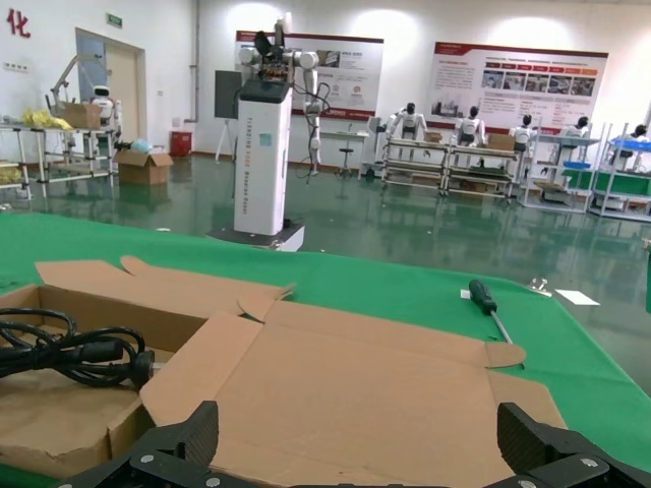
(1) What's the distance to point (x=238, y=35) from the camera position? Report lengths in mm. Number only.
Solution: 6360
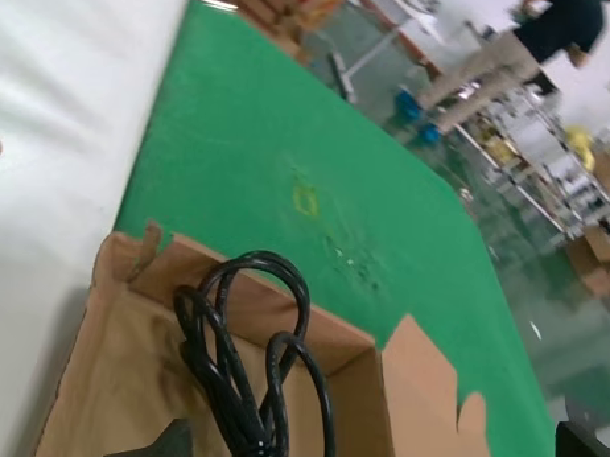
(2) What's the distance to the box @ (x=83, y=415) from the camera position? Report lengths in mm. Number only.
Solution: 261
